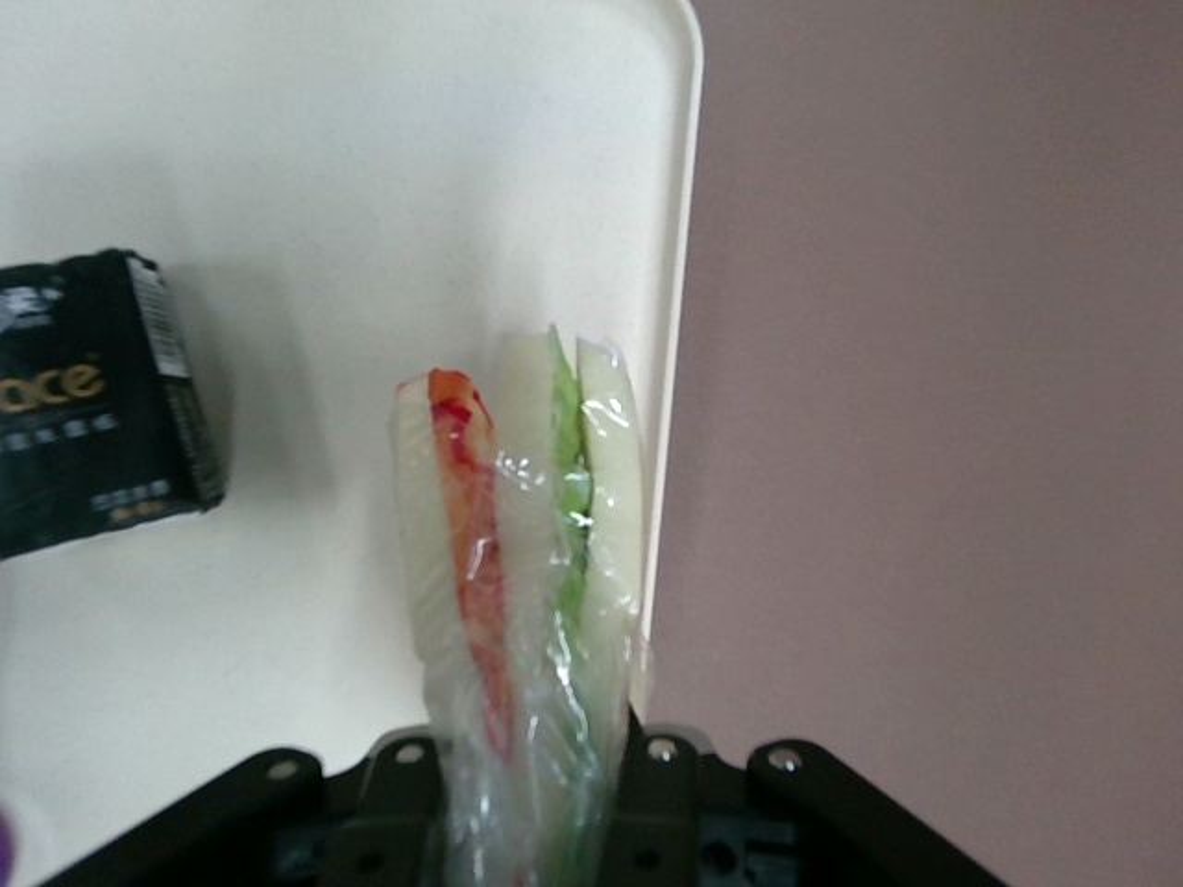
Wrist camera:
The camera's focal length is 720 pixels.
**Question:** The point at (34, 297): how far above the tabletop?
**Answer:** Its height is 2.9 centimetres.

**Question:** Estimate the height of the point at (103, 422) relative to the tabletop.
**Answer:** Its height is 2.9 centimetres.

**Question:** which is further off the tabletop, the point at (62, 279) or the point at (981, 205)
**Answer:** The point at (62, 279) is higher.

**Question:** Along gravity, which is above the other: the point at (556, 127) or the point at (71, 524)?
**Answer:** It's the point at (71, 524).

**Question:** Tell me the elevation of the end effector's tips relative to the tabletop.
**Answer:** I'd estimate 8.5 centimetres.

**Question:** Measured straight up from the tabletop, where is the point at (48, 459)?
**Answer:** Its height is 3.0 centimetres.

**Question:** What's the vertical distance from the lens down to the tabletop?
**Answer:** It's 23.5 centimetres up.

